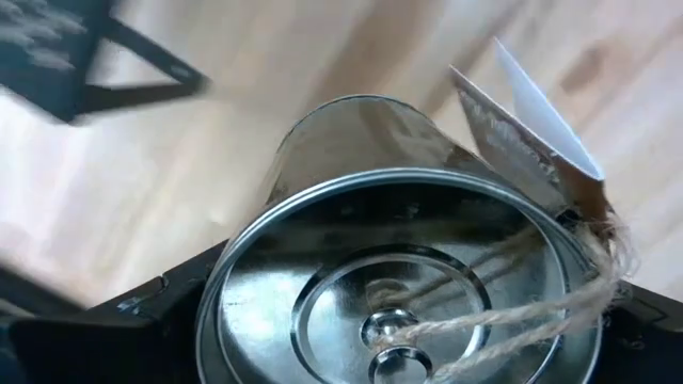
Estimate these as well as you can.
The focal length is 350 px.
1. How far off are the gripper fingertips from the silvery round cup at x=395, y=266? Roughly is fine.
Approximately 34 mm
